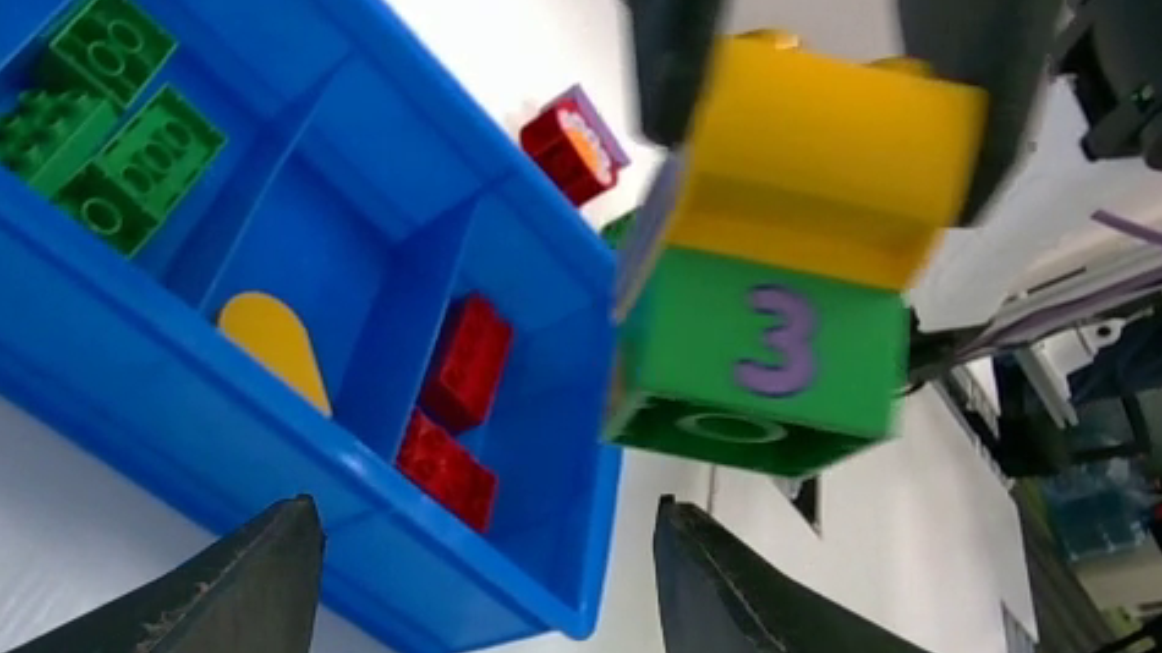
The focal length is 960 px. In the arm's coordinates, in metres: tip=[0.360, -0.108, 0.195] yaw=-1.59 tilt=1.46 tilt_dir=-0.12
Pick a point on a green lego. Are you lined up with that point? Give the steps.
Green lego: pixel (754, 368)
Going straight down, the gripper lands at: (483, 526)
Gap right in the picture ≈ -0.004 m
Gap up in the picture ≈ 0.002 m
Picture right, in the arm's axes = (cos(yaw), sin(yaw)) = (cos(-1.59), sin(-1.59)) = (-0.019, -1.000)
Picture up, in the arm's axes = (-sin(yaw), cos(yaw)) = (1.000, -0.019)
Move = gap right × picture right + gap up × picture up = -0.004 × (-0.019, -1.000) + 0.002 × (1.000, -0.019) = (0.002, 0.004) m
Goal = tip + move = (0.360, -0.108) + (0.002, 0.004) = (0.362, -0.104) m
Distance to move = √(0.002² + 0.004²) = 0.004 m
Lined up (within 0.02 m)? 0.004 < 0.02, so yes
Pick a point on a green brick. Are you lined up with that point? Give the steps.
Green brick: pixel (55, 130)
Going straight down, the gripper lands at: (483, 526)
Gap right in the picture ≈ -0.048 m
Gap up in the picture ≈ 0.176 m
Picture right, in the arm's axes = (cos(yaw), sin(yaw)) = (cos(-1.59), sin(-1.59)) = (-0.019, -1.000)
Picture up, in the arm's axes = (-sin(yaw), cos(yaw)) = (1.000, -0.019)
Move = gap right × picture right + gap up × picture up = -0.048 × (-0.019, -1.000) + 0.176 × (1.000, -0.019) = (0.177, 0.045) m
Goal = tip + move = (0.360, -0.108) + (0.177, 0.045) = (0.537, -0.063) m
Distance to move = √(0.177² + 0.045²) = 0.183 m
Lined up (within 0.02 m)? 0.183 ≥ 0.02, so no
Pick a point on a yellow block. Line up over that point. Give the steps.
Yellow block: pixel (830, 167)
Going straight down, the gripper lands at: (483, 526)
Gap right in the picture ≈ -0.011 m (measured in the arm's xy plane; from this camera angle, the point appears right of the landing spot)
Gap up in the picture ≈ 0.017 m
Picture right, in the arm's axes = (cos(yaw), sin(yaw)) = (cos(-1.59), sin(-1.59)) = (-0.019, -1.000)
Picture up, in the arm's axes = (-sin(yaw), cos(yaw)) = (1.000, -0.019)
Move = gap right × picture right + gap up × picture up = -0.011 × (-0.019, -1.000) + 0.017 × (1.000, -0.019) = (0.017, 0.011) m
Goal = tip + move = (0.360, -0.108) + (0.017, 0.011) = (0.377, -0.097) m
Distance to move = √(0.017² + 0.011²) = 0.02025 m
Already lined up (within 0.02 m)? 0.02025 ≥ 0.02, so no
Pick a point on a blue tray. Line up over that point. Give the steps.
Blue tray: pixel (363, 196)
Going straight down, the gripper lands at: (483, 526)
Gap right in the picture ≈ 0.087 m (measured in the arm's xy plane; from this camera angle, the point appears left of the landing spot)
Gap up in the picture ≈ 0.257 m
Picture right, in the arm's axes = (cos(yaw), sin(yaw)) = (cos(-1.59), sin(-1.59)) = (-0.019, -1.000)
Picture up, in the arm's axes = (-sin(yaw), cos(yaw)) = (1.000, -0.019)
Move = gap right × picture right + gap up × picture up = 0.087 × (-0.019, -1.000) + 0.257 × (1.000, -0.019) = (0.255, -0.092) m
Goal = tip + move = (0.360, -0.108) + (0.255, -0.092) = (0.615, -0.200) m
Distance to move = √(0.255² + (-0.092)²) = 0.271 m
Already lined up (within 0.02 m)? 0.271 ≥ 0.02, so no
